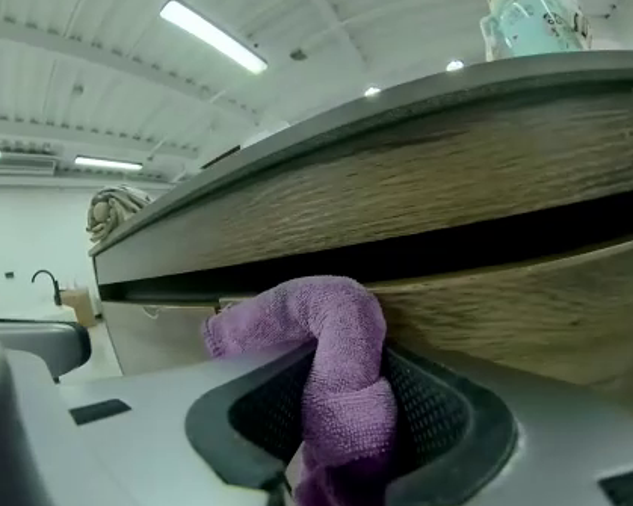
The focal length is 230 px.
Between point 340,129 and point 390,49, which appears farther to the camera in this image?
point 390,49

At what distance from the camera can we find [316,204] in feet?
0.384

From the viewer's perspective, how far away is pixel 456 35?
1.772 metres

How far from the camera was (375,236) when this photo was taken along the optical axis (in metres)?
0.105

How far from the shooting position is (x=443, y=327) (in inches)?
3.89

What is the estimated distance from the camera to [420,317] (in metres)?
0.104

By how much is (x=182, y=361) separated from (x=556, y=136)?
13.24 inches

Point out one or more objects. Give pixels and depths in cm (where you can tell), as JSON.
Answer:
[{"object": "wood-grain cabinet door", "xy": [576, 316]}, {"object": "purple microfibre cloth", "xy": [346, 376], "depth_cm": 8.6}]

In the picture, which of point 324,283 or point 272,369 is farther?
point 324,283

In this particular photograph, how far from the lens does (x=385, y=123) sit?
0.301ft

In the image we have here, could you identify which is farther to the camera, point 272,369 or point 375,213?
point 375,213

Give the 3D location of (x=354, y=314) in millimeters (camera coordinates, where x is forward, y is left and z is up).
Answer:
(98, -16, -27)

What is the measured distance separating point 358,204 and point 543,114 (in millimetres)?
96

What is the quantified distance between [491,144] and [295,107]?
374.7cm

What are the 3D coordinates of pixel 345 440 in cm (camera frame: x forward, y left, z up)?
(8.1, -0.9, -7.7)

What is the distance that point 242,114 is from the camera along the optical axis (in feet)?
10.184

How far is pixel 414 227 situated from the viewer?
0.313ft

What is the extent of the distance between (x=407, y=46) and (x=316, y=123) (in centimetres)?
336.3
